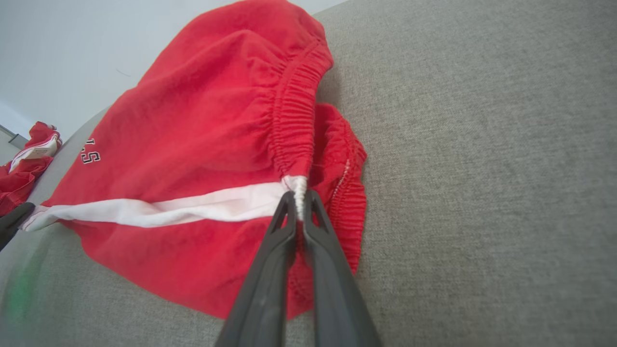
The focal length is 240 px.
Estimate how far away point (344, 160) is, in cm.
12.4
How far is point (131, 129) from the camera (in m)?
0.172
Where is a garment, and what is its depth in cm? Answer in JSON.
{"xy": [192, 135], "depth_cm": 14.5}
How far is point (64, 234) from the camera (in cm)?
22.2
